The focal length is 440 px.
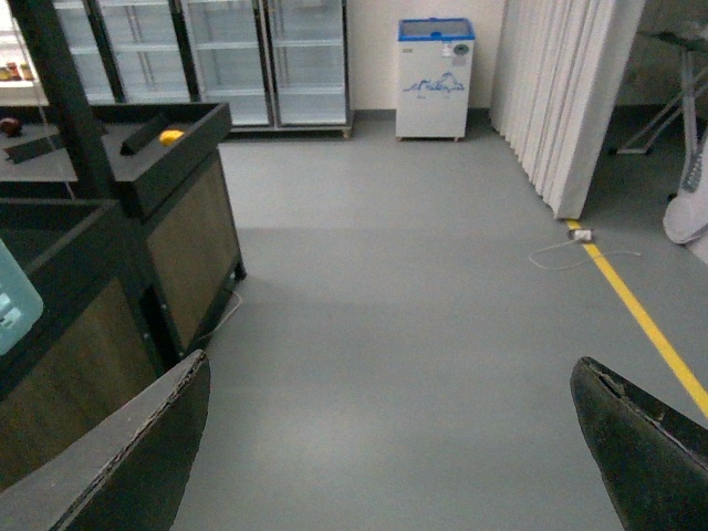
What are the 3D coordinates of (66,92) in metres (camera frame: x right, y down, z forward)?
(-0.547, -0.341, 0.832)

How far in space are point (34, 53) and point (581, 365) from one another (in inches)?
40.37

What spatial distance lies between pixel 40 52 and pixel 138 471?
39.09 inches

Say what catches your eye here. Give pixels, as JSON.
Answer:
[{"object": "white folding screen", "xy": [564, 100]}, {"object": "small white-blue freezer", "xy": [434, 77]}, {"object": "small yellow fruit", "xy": [172, 137]}]

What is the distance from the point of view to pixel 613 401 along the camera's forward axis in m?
0.085

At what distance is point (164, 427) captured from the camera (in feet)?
0.256

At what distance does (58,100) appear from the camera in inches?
32.56

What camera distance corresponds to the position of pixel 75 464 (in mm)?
67

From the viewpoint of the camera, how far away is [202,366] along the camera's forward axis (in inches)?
3.70

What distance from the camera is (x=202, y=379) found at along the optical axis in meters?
0.094

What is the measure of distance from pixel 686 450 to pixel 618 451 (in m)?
0.016

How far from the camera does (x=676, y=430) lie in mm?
74

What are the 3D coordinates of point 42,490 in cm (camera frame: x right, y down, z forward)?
(-4.4, 3.1, 6.2)

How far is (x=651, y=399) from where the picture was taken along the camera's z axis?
82mm
